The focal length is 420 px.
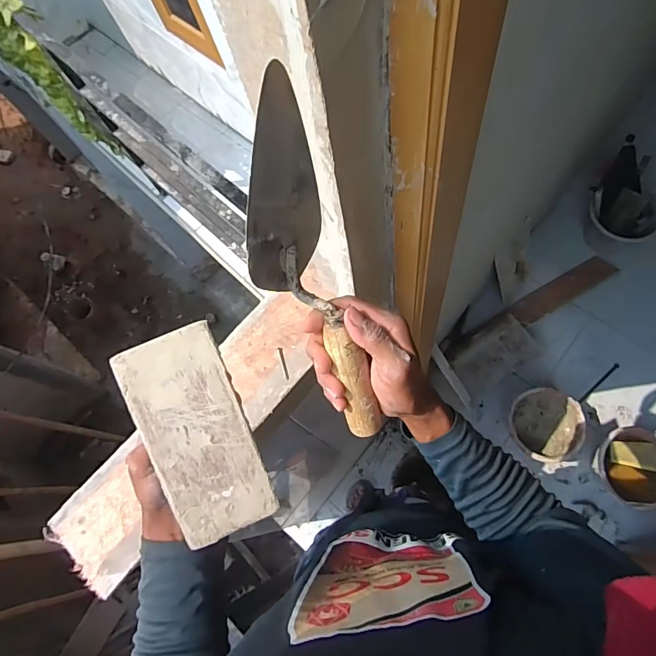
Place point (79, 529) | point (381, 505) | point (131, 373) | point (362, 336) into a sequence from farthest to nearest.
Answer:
point (381, 505) → point (79, 529) → point (131, 373) → point (362, 336)

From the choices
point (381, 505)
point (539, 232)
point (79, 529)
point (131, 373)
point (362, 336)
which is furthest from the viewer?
point (539, 232)

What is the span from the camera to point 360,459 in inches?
58.08

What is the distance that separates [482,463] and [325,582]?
0.180m

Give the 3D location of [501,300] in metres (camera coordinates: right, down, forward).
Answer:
(0.671, -0.105, 1.533)

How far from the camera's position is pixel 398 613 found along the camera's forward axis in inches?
10.82

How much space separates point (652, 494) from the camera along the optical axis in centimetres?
116.6

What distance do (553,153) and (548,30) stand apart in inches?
25.54

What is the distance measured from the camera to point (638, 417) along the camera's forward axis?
1363 millimetres

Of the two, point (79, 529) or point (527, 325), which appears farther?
point (527, 325)

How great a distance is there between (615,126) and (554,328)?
2.910 ft

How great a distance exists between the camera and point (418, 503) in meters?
0.629

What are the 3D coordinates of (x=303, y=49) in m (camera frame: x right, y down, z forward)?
(-0.015, -0.179, 0.266)

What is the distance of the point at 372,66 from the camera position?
1.035ft

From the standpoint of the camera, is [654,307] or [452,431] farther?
[654,307]

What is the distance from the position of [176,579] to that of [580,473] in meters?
1.350

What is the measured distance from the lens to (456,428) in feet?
1.284

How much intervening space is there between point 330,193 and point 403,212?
0.100 meters

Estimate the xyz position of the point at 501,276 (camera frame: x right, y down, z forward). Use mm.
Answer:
(637, -190, 1459)

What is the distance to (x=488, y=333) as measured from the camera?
1.571 meters

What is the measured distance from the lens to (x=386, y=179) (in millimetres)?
426

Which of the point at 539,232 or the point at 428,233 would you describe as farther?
the point at 539,232

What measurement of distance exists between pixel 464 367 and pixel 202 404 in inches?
50.96
